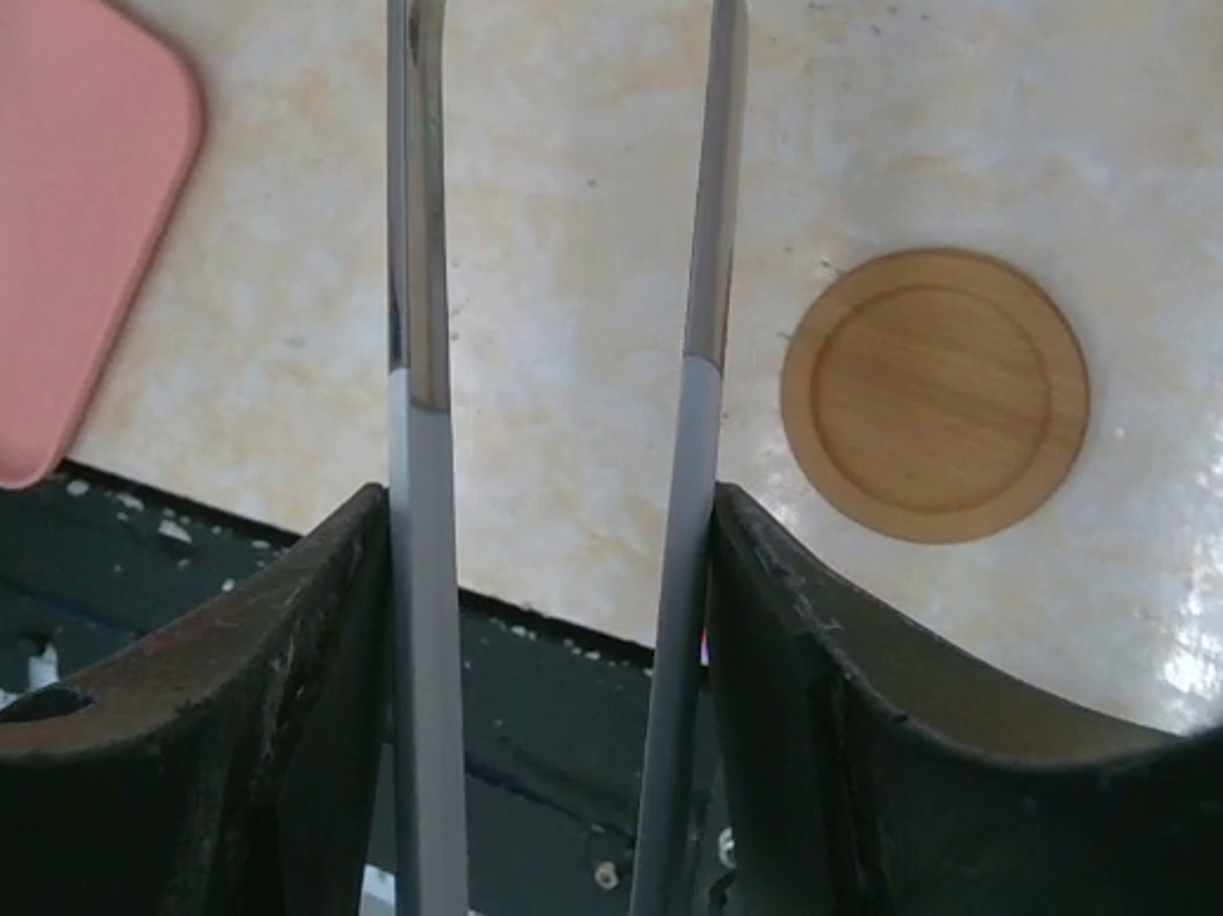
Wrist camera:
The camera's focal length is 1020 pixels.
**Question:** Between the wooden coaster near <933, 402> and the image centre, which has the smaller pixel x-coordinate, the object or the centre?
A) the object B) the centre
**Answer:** B

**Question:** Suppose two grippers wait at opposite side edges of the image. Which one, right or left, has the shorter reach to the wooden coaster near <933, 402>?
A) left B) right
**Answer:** B

